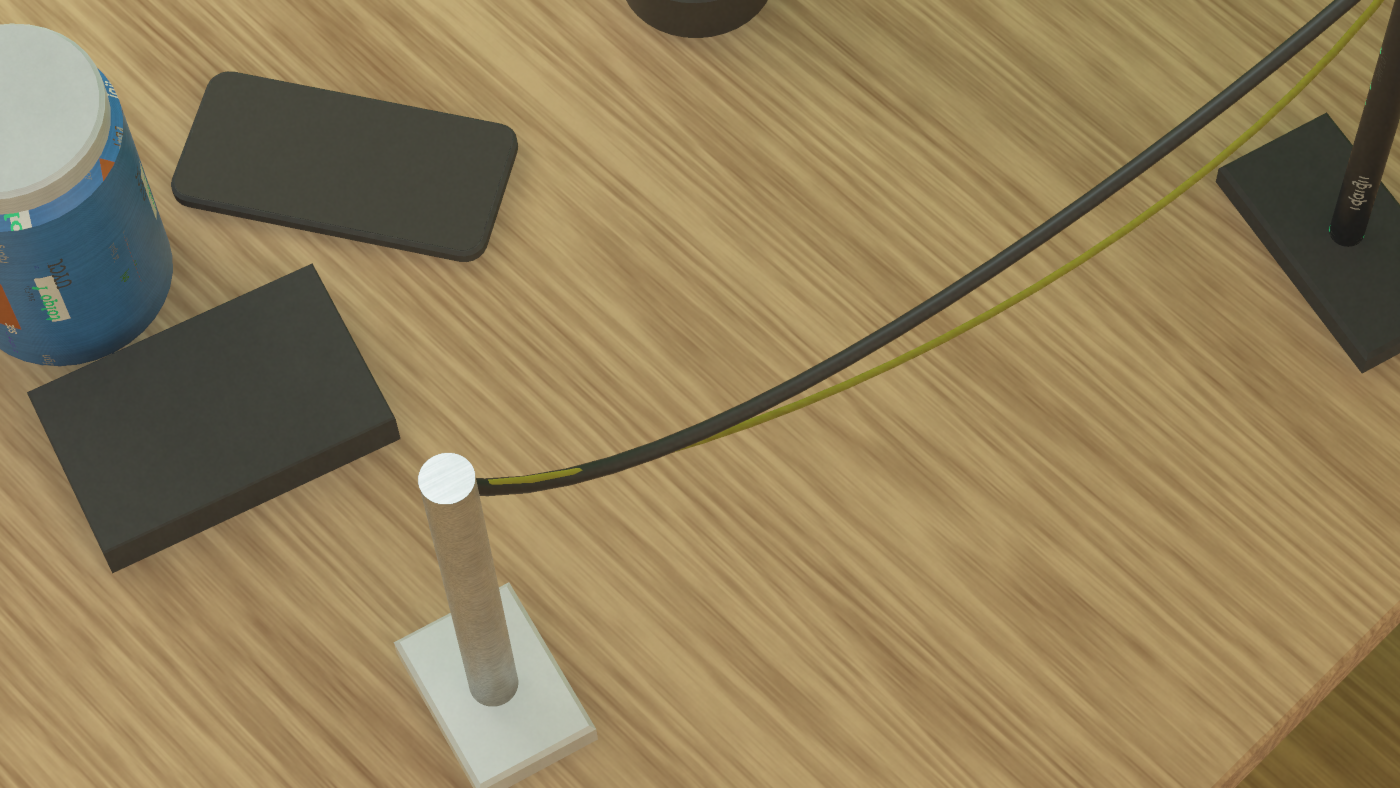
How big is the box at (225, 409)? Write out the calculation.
True span ≈ 12.9 cm
Endpoints: (70, 482), (357, 348)
Apparent span = sqrt((357 - 70)^2 + (482 - 348)^2) = 317 px
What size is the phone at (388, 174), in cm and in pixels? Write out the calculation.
True span ≈ 14.2 cm
Endpoints: (189, 134), (502, 197)
Apparent span = sqrt((502 - 189)^2 + (197 - 134)^2) = 319 px
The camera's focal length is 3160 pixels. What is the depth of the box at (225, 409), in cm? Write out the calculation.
Depth = focal length * true span / apparent span = 3160 * 12.9 / 317 = 128.6 cm
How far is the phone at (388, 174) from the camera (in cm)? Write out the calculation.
Depth = focal length * true span / apparent span = 3160 * 14.2 / 319 = 140.7 cm
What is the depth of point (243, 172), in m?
1.37
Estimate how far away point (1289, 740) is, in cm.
191.2
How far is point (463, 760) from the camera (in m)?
1.23
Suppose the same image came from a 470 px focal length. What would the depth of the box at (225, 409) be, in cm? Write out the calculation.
Depth = focal length * true span / apparent span = 470 * 12.9 / 317 = 19.1 cm
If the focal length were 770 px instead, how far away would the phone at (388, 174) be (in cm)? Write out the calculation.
Depth = focal length * true span / apparent span = 770 * 14.2 / 319 = 34.3 cm
